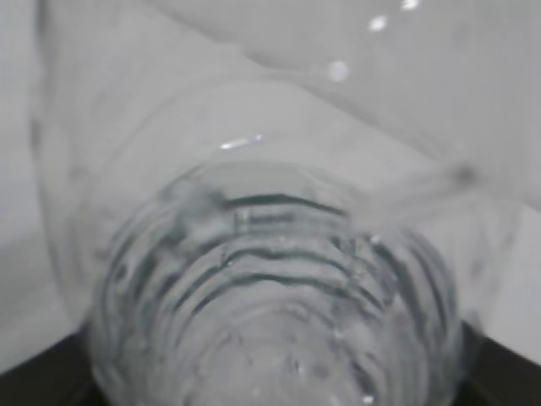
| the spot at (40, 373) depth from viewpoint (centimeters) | 6.7 |
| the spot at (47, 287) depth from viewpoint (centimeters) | 28.1 |
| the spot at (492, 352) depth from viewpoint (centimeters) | 7.4 |
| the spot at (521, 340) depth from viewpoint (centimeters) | 30.6 |
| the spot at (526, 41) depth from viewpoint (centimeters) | 40.6 |
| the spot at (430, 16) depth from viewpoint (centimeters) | 40.0 |
